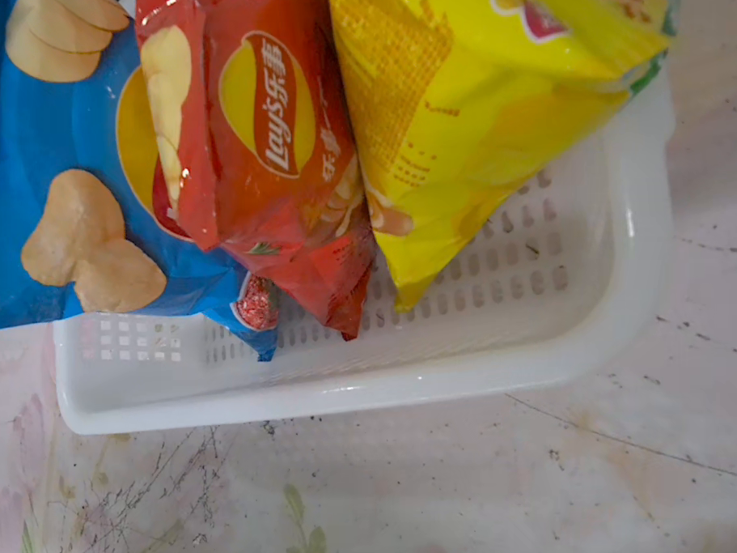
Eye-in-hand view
What's the camera's distance to the surface at [344, 423], in millimetres?
Answer:
338 mm.
the surface at [212, 516] vs the surface at [61, 19], which is further away
Answer:
The surface at [212, 516].
Please give distance of the surface at [344, 423] from the surface at [107, 14]. Report lengths in millimetres.
Answer:
240 mm.
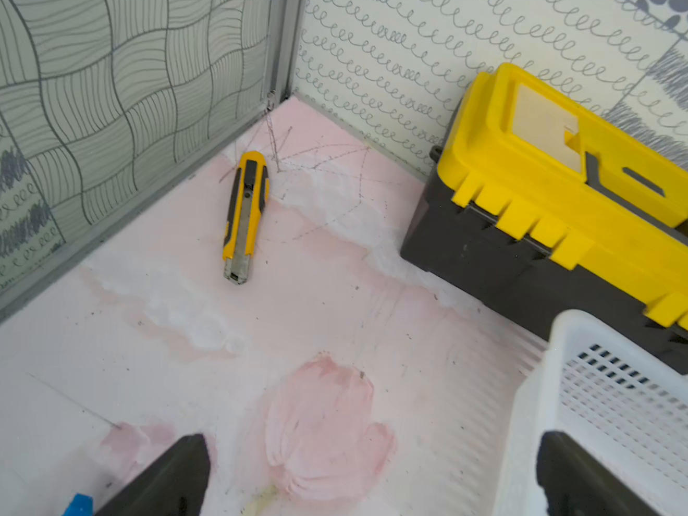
What's the camera's distance to the surface at [109, 225], in millimetres?
Answer:
358 mm.
the yellow utility knife at [244, 216] vs the yellow-and-black toolbox at [610, 195], which is further away
Answer:
The yellow utility knife.
Please give distance of the yellow-and-black toolbox at [610, 195] from the yellow utility knife at [244, 216]. Report lengths in millimetres.
Answer:
340 mm.
